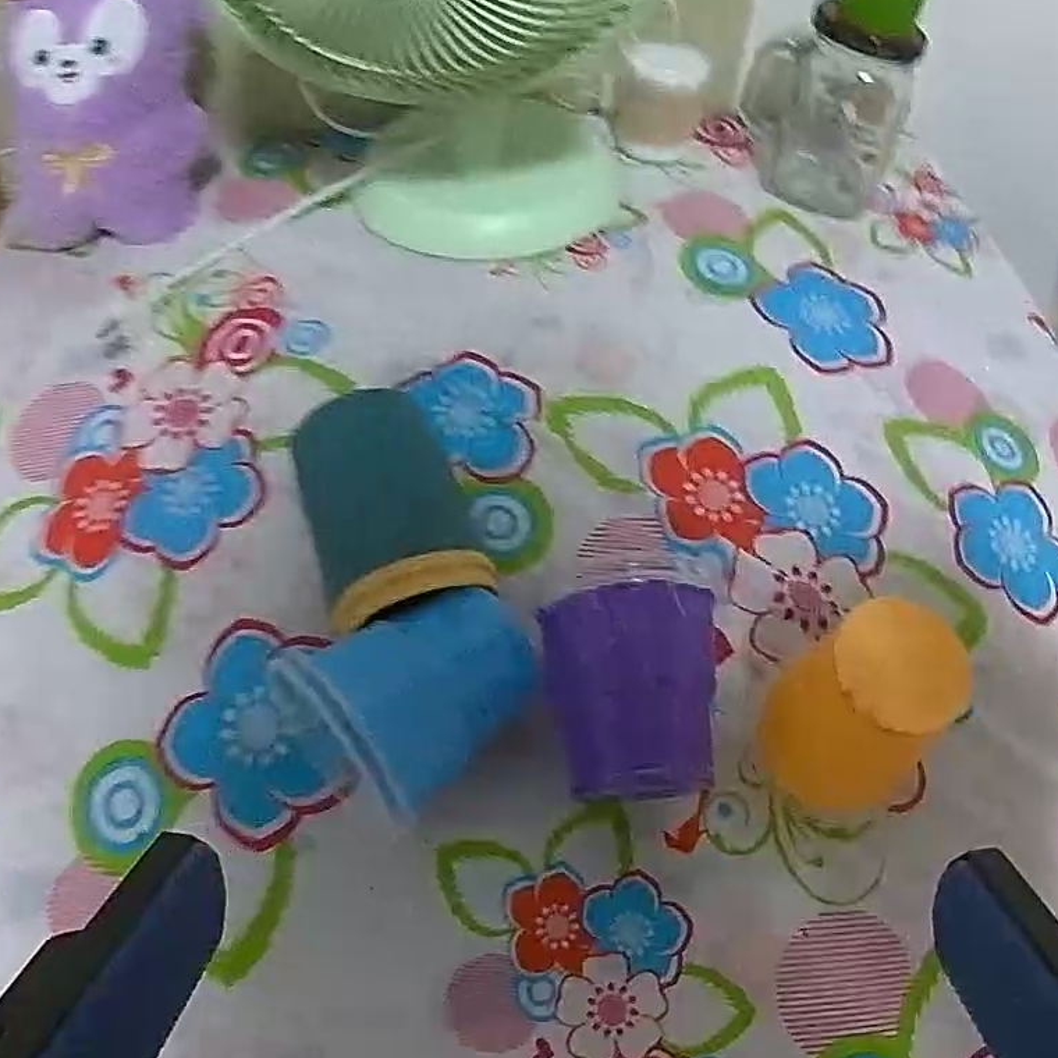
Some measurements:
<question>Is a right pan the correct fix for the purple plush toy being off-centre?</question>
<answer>no</answer>
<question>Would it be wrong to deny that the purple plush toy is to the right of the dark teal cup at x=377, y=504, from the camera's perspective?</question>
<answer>no</answer>
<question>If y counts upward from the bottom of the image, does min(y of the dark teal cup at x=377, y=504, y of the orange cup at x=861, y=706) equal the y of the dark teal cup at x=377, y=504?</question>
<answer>no</answer>
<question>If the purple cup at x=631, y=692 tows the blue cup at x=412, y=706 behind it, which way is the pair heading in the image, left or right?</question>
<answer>right</answer>
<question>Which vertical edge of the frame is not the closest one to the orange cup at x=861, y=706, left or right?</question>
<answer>left</answer>
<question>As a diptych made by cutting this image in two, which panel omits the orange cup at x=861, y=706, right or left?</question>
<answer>left</answer>
